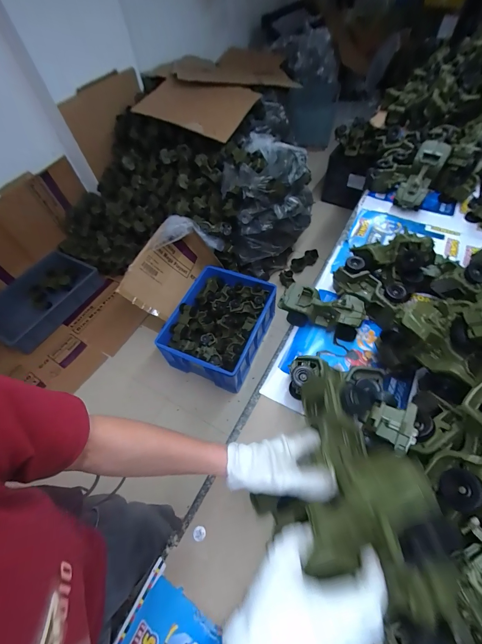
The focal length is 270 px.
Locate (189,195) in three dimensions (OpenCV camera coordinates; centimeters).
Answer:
(-27.6, -68.5, 147.9)

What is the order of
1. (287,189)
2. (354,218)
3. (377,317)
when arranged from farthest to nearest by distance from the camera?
(287,189), (354,218), (377,317)

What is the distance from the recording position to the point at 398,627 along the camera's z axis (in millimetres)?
333

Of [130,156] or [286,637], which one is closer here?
[286,637]

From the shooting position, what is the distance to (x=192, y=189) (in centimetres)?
145.8

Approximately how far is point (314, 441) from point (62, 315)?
65.13 inches

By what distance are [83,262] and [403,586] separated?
1.90 m

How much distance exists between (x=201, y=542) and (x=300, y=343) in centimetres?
41.5

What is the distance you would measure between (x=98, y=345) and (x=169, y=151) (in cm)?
120.7

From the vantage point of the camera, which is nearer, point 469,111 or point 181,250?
point 469,111

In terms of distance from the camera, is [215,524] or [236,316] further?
[236,316]

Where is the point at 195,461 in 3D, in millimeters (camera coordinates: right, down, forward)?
(-61, 188, 368)

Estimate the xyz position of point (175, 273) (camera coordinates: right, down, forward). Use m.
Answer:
(-0.334, -0.246, 1.386)

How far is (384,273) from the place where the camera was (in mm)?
669

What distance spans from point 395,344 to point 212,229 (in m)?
1.08

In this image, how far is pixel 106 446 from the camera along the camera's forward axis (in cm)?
35.0

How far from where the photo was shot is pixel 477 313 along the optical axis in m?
0.40

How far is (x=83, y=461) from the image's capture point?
34.5 centimetres

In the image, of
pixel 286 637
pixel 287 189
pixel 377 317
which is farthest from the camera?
pixel 287 189

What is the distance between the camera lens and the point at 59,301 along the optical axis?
160.3 cm

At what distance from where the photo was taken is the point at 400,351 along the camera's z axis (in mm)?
484

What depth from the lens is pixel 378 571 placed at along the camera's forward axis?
9.52 inches

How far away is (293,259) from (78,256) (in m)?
1.32
